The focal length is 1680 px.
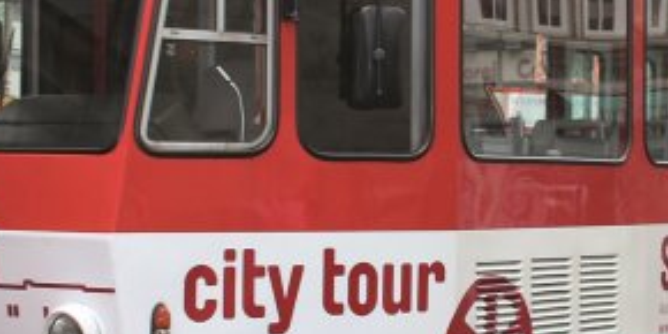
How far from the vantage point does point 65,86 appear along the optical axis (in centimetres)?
613

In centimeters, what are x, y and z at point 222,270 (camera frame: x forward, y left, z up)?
(590, 39, -36)

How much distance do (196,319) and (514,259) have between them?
1.58 meters

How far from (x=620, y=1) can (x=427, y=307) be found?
1937mm

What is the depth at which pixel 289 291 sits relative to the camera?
606 cm

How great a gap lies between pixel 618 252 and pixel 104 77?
268cm

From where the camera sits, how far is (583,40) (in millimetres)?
7257

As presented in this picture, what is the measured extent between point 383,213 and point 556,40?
1323mm

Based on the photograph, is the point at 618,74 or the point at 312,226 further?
the point at 618,74

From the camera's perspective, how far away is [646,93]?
7.71 m

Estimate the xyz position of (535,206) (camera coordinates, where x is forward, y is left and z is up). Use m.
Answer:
(6.95, -0.84, -0.16)

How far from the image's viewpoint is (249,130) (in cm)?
599

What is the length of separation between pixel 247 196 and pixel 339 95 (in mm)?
518

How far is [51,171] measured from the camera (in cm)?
586

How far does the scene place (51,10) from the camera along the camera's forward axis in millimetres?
6308

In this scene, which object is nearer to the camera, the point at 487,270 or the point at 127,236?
the point at 127,236

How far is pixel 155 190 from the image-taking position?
5759mm

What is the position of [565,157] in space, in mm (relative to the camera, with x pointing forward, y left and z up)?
(7164, -994, 39)

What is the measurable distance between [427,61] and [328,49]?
49 centimetres

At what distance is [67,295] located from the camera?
5.76 m
